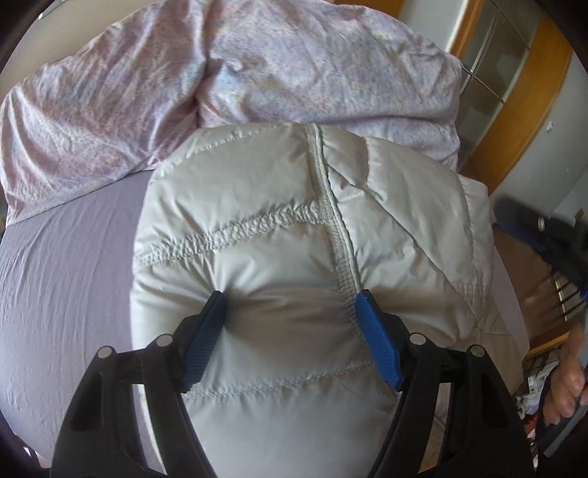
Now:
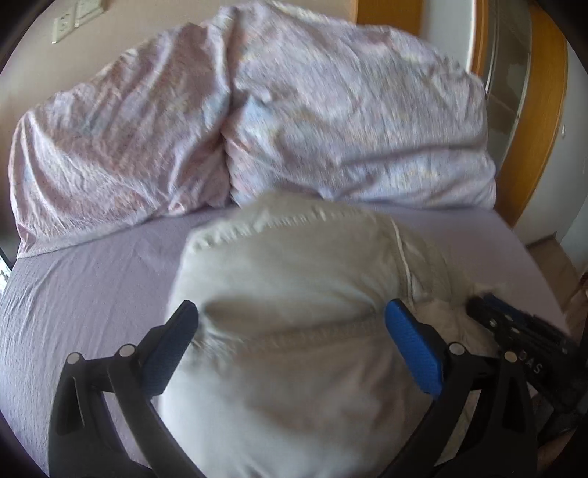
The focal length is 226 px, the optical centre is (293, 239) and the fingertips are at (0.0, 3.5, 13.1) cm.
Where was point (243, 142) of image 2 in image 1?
[214, 106]
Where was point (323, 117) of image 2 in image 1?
[286, 84]
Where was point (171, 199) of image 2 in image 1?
[150, 155]
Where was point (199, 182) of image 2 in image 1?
[175, 140]
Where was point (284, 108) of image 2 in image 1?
[252, 76]
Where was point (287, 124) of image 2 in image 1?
[254, 90]
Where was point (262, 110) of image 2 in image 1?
[233, 78]
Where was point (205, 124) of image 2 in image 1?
[181, 90]
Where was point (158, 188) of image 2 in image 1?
[139, 146]
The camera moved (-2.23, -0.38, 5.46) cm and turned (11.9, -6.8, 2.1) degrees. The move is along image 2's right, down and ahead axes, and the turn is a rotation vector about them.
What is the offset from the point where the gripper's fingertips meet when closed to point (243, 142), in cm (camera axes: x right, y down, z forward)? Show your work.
In image 1: (214, 106)
Lens distortion: too large to triangulate
Depth by eye ≈ 29.0 cm
Right of the camera ≈ -7.0 cm
Down from the camera ≈ -13.6 cm
From the fingertips = (right, down, depth) − fingertips = (-7.0, -13.6, 29.0) − (0.0, 3.5, 13.1) = (-7.0, -17.1, 15.9) cm
Would the fingertips close on that exact spot? no
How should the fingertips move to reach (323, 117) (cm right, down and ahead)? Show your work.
In image 1: (286, 84)
Lens distortion: too large to triangulate
Depth by eye ≈ 28.6 cm
Right of the camera ≈ 4.3 cm
Down from the camera ≈ -17.4 cm
From the fingertips = (right, down, depth) − fingertips = (4.3, -17.4, 28.6) − (0.0, 3.5, 13.1) = (4.3, -20.9, 15.5) cm
Would the fingertips close on that exact spot? no
